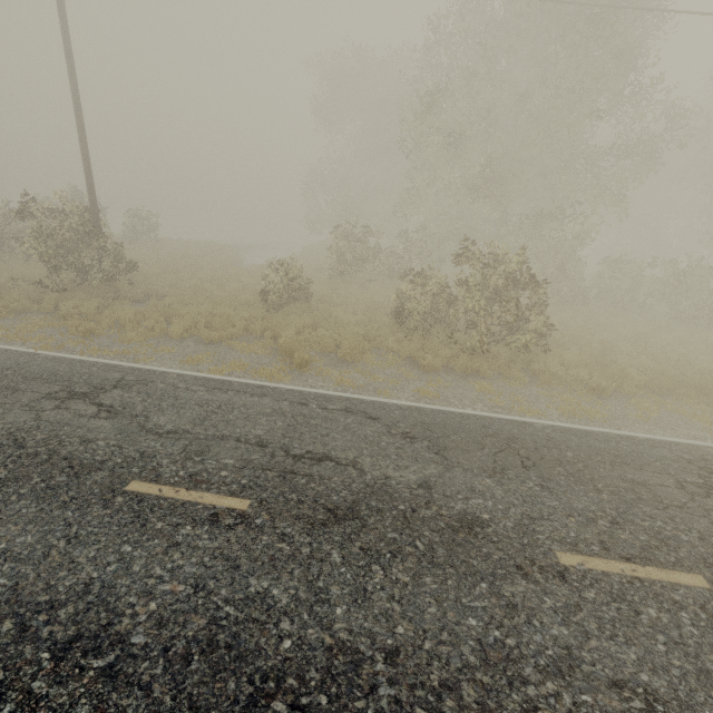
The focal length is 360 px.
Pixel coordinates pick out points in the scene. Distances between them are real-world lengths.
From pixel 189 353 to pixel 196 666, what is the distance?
794 cm

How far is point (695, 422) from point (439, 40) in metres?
18.9

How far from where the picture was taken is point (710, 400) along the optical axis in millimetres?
9898

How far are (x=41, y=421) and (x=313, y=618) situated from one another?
19.1 feet

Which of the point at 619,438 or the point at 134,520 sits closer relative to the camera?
the point at 134,520

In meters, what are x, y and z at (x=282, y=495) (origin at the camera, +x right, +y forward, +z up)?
(-1.06, 5.09, -1.98)

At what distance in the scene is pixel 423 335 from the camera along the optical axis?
469 inches

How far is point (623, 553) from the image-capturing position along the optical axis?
4.67 m

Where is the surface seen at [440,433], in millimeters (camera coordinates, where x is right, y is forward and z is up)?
(1638, 6941, -1508)

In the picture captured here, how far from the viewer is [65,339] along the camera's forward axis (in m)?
10.1

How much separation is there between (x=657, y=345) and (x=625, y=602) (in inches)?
527

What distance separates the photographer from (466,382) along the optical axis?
9672 mm

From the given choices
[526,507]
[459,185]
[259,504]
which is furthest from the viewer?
[459,185]

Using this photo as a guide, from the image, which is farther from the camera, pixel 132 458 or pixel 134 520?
pixel 132 458

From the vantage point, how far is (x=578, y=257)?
17.9m

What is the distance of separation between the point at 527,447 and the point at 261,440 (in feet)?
16.2

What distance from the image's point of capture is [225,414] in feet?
22.6

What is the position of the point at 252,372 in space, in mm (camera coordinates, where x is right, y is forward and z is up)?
(-2632, 9008, -408)

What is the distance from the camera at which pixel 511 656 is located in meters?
3.47

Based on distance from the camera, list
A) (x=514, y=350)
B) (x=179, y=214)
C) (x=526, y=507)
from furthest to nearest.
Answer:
(x=179, y=214) → (x=514, y=350) → (x=526, y=507)

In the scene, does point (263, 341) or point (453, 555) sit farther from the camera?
point (263, 341)

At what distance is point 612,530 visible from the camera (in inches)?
197
